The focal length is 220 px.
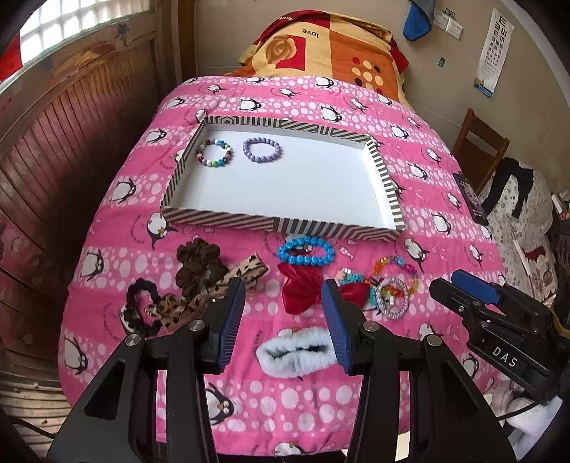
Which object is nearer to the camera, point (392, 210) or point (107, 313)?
point (107, 313)

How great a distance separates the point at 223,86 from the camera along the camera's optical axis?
474 mm

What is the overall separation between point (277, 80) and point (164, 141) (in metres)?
0.358

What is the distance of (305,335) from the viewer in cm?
18.6

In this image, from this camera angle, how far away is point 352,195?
0.341 metres

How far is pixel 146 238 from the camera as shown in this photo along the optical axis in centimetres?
25.5

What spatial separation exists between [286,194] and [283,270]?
0.124 meters

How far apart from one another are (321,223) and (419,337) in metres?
0.209

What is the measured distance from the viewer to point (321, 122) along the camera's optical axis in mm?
448

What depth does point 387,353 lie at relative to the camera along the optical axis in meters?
0.061

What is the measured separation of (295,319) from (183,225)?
18.7cm

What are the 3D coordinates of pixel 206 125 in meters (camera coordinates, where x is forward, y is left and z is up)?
(0.371, 0.145, 0.207)

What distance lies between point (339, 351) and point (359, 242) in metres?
0.238

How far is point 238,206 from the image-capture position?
301mm

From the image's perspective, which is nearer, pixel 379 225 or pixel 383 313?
pixel 383 313

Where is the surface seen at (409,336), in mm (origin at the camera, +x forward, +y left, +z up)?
(230, -168, -135)

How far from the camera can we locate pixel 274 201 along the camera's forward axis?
0.312 metres

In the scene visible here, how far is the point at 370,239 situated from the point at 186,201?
268 mm

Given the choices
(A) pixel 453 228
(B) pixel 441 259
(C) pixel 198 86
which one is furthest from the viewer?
(C) pixel 198 86

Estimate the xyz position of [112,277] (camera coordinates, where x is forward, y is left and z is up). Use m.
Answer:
(0.217, 0.218, -0.057)

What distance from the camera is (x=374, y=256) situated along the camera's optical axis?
288 millimetres

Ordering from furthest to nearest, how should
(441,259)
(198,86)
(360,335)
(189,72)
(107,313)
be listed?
1. (189,72)
2. (198,86)
3. (441,259)
4. (107,313)
5. (360,335)

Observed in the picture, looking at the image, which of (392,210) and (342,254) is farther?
(392,210)
